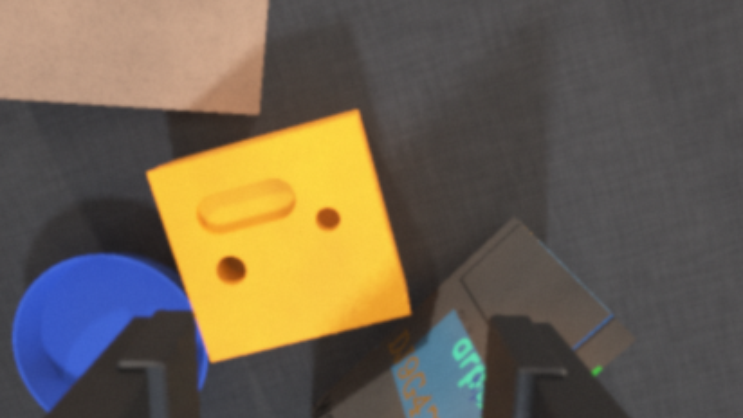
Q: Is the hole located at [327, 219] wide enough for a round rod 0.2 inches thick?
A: Yep.
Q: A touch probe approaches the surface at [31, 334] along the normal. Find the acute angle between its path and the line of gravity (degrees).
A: 75°.
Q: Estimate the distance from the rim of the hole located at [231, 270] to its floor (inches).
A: 0.7 inches.
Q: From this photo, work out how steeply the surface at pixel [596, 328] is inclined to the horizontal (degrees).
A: 77°.
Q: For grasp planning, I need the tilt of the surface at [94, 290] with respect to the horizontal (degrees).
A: 0°.
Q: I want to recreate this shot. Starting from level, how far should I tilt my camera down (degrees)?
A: 77°.
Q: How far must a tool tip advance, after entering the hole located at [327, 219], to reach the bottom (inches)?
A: 0.3 inches.
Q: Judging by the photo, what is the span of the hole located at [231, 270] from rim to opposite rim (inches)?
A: 0.5 inches.
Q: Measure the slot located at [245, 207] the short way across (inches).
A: 0.7 inches.
